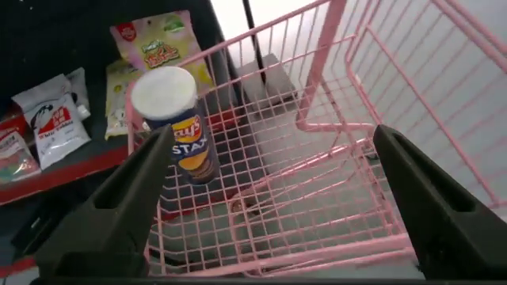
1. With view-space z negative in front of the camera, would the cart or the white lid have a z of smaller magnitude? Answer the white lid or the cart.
the white lid
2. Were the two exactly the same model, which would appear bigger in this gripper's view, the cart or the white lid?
the white lid
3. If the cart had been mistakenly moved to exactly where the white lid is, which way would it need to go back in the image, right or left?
right
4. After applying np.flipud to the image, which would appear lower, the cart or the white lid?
the white lid
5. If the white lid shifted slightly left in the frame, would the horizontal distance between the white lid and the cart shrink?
no
